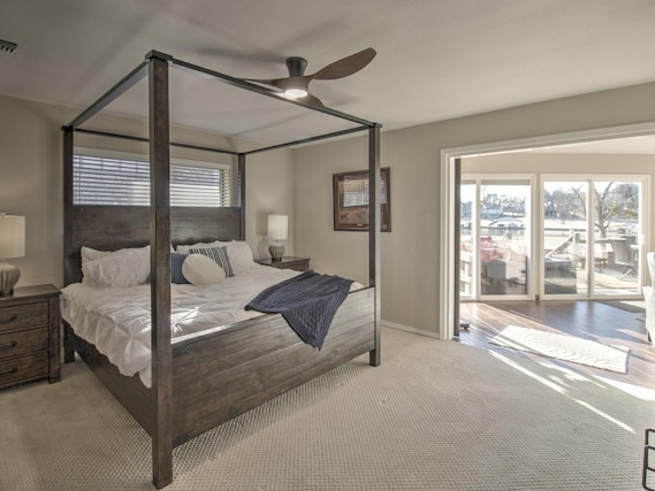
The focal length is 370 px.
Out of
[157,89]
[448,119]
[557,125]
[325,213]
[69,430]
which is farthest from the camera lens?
[325,213]

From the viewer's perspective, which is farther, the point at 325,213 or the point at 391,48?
the point at 325,213

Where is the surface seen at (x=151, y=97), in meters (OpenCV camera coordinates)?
(-0.87, -0.73, 1.77)

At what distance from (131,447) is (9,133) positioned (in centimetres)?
278

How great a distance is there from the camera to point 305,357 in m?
2.67

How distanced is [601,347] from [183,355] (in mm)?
4059

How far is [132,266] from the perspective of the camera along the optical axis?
327 centimetres

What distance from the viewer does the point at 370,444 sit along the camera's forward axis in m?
2.21

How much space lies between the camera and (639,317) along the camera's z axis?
16.2ft

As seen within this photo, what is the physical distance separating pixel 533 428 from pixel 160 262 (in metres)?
2.48

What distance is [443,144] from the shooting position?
13.3ft

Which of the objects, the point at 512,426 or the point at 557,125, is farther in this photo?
the point at 557,125

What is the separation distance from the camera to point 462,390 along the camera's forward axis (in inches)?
115

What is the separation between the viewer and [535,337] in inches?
166

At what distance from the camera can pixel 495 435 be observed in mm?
2320

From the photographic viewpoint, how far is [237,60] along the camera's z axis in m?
2.42

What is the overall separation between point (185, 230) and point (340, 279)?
1990 mm

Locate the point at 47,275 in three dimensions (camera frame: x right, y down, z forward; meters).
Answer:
(-2.56, 0.27, 3.28)

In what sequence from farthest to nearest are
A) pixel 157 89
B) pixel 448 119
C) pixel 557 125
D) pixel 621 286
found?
pixel 621 286
pixel 448 119
pixel 557 125
pixel 157 89

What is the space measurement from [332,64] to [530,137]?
7.49 feet

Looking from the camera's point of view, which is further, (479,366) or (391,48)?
(479,366)

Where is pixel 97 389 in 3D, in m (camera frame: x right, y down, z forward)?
(-1.80, 1.12, 2.81)

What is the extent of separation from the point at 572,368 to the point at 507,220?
3.30 m
